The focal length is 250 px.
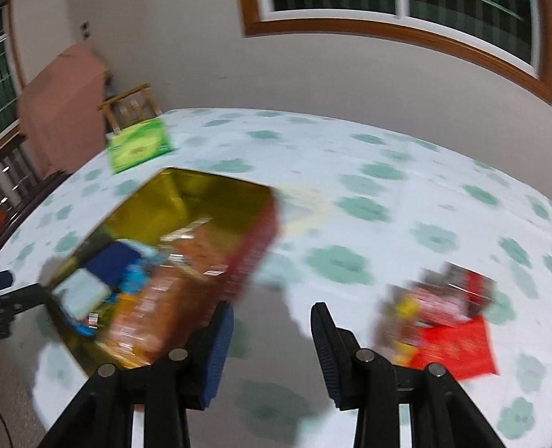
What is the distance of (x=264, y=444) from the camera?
0.399ft

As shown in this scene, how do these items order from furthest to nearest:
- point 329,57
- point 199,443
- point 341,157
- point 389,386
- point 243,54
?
point 243,54, point 329,57, point 341,157, point 199,443, point 389,386

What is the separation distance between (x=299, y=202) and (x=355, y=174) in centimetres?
10.6

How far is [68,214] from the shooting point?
1.154 ft

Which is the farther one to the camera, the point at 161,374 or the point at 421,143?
the point at 421,143

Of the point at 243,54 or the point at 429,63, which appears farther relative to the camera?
the point at 243,54

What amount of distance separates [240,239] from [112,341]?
167 millimetres

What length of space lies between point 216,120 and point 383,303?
54.6 centimetres

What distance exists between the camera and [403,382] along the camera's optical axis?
6.1 cm

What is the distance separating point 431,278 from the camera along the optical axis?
20.9 centimetres

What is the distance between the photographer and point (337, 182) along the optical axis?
0.330 m

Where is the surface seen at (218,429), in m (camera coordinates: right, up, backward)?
(-0.042, -0.150, -0.130)

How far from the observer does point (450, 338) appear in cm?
15.0

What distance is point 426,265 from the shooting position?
22.0 centimetres

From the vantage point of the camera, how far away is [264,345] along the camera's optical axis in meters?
0.180

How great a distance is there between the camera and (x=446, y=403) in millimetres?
46

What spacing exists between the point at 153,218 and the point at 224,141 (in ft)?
0.750

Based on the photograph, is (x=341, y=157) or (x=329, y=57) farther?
(x=329, y=57)

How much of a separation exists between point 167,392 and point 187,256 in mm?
187

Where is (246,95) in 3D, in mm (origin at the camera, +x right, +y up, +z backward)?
(-161, 729, -1248)

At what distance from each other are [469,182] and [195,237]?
432 mm

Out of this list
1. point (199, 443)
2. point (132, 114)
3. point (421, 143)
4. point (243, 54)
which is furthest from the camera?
point (132, 114)

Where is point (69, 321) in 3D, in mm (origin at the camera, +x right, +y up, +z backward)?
(-208, -93, -167)
